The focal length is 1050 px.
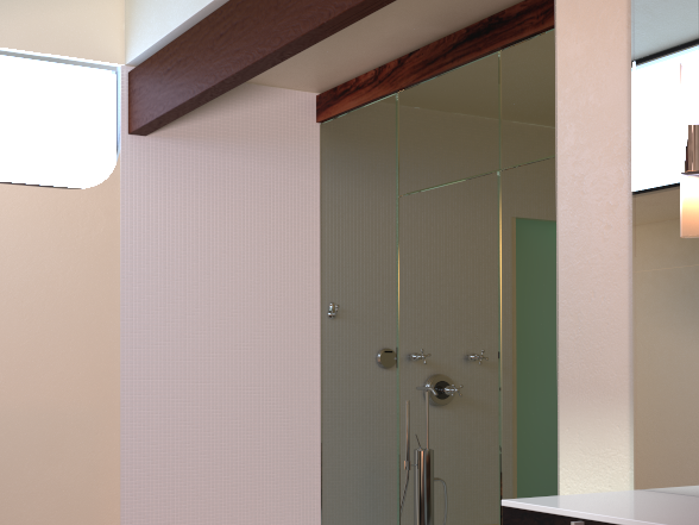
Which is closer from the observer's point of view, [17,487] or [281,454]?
[17,487]

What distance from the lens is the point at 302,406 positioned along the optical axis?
5.22 metres

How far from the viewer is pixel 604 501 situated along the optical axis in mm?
1979

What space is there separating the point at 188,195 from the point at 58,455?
1.36m

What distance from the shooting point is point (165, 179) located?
496 cm

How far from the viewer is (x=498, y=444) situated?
4.14 metres

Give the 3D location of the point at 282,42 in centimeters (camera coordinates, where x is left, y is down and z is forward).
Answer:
(23, -75, 368)

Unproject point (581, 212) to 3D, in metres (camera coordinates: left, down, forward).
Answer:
(-0.51, -0.11, 2.41)

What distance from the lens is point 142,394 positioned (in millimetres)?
4766

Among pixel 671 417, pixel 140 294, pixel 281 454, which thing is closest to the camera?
pixel 671 417

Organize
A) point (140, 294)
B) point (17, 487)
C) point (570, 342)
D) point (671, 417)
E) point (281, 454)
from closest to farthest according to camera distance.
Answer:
point (671, 417) → point (570, 342) → point (17, 487) → point (140, 294) → point (281, 454)

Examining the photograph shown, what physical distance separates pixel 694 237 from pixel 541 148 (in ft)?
6.68

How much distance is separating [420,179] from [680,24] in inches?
98.8

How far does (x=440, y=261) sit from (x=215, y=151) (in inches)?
51.1

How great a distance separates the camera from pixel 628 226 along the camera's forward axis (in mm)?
2293

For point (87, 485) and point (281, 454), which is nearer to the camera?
point (87, 485)

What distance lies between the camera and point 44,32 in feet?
15.6

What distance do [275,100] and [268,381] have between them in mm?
1398

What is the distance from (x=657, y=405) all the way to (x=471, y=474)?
2183 millimetres

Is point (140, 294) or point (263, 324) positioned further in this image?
point (263, 324)

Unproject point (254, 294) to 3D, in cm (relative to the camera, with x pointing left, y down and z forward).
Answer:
(46, 16, 514)

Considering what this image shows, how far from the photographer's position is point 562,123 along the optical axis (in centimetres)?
249

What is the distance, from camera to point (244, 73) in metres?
3.98
